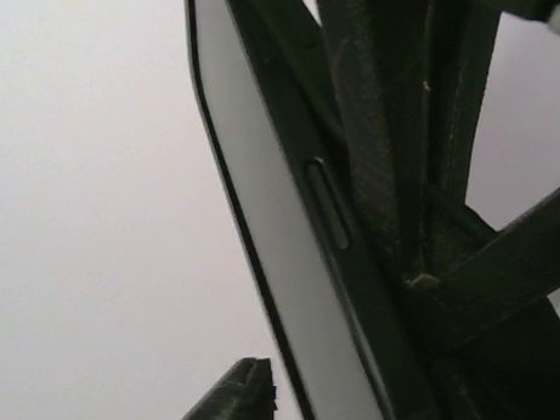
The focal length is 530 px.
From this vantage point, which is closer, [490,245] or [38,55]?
[490,245]

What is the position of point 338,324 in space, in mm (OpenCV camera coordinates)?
(10, 19, 88)

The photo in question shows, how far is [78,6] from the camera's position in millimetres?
354

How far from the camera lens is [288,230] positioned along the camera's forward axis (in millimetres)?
106

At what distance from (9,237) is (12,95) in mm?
96

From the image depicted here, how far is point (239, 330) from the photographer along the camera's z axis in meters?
0.41

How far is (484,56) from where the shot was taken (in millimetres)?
87

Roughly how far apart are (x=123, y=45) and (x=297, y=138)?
30.5 cm

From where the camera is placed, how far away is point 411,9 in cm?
6.7

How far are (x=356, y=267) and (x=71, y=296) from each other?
0.35 metres

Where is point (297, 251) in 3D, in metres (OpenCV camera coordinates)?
(0.004, 0.008, 0.103)

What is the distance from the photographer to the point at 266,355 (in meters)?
0.41

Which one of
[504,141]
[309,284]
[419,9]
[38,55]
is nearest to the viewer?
[419,9]

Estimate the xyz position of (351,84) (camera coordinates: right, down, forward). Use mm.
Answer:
(10, -17, 71)

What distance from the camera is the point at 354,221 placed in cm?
8.6

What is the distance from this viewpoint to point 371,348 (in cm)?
7.8

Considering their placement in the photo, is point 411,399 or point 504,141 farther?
point 504,141

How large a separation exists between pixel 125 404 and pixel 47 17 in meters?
0.28

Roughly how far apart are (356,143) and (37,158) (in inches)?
13.49

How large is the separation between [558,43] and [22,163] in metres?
0.40

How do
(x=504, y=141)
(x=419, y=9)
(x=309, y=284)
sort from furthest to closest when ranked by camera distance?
1. (x=504, y=141)
2. (x=309, y=284)
3. (x=419, y=9)

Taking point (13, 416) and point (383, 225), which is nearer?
point (383, 225)

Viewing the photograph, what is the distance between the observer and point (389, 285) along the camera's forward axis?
0.08 m
